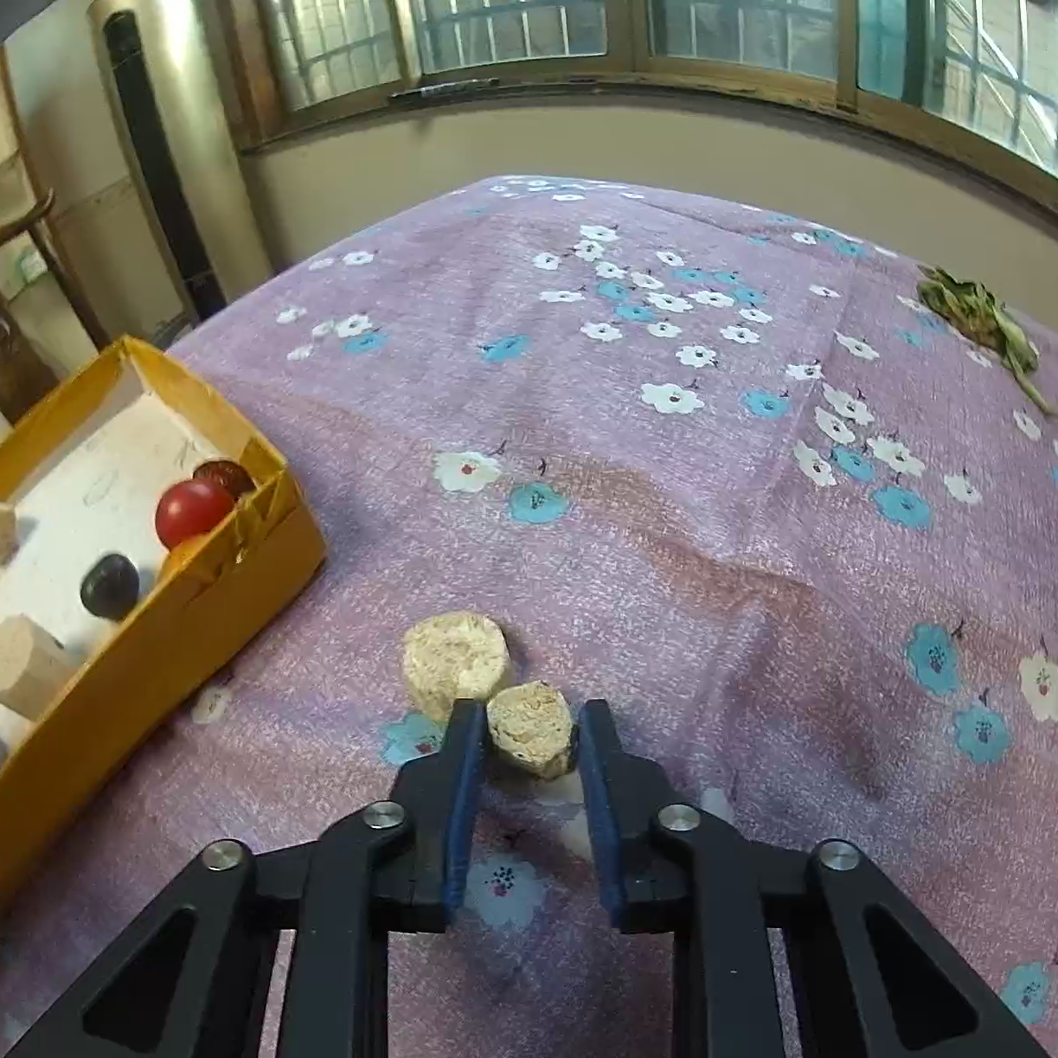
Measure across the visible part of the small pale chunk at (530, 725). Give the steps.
True size ≈ 2.3 cm
Endpoints: (524, 684), (540, 780)
Size in pixels = √((540 − 524)² + (780 − 684)²) = 97 px
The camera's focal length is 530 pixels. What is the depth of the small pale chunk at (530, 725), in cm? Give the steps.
Depth = focal length × true size / size in pixels = 530 × 2.3 / 97 = 12.6 cm
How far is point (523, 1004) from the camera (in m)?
0.090
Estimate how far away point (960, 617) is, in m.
0.132
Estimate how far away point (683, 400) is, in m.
0.205
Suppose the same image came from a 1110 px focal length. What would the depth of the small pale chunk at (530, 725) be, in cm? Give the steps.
Depth = focal length × true size / size in pixels = 1110 × 2.3 / 97 = 26.3 cm
